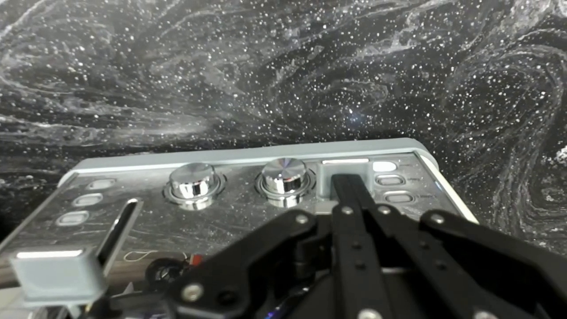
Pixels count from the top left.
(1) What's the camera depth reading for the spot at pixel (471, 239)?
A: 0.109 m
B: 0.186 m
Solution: A
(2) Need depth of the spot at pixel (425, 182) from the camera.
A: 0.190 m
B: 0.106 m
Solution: A
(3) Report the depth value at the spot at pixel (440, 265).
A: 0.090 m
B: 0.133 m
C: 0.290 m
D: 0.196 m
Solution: A
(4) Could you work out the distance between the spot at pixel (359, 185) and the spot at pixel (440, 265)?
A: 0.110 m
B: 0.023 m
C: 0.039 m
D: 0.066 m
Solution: D
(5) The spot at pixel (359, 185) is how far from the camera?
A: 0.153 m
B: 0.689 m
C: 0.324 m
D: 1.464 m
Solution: A
